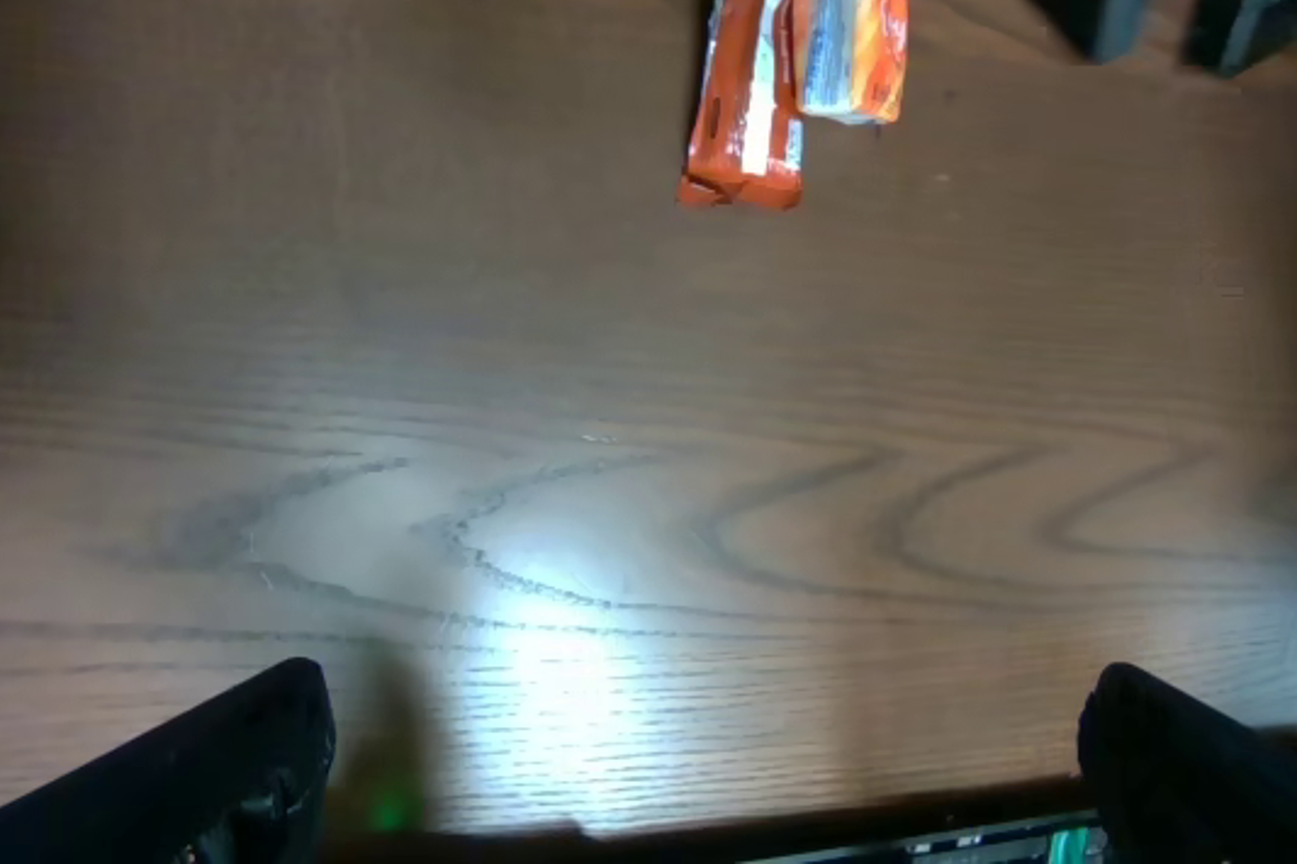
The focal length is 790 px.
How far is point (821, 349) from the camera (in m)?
0.364
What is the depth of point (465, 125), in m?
0.306
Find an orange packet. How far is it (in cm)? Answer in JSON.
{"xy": [838, 83], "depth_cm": 29.2}
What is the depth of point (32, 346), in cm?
28.8
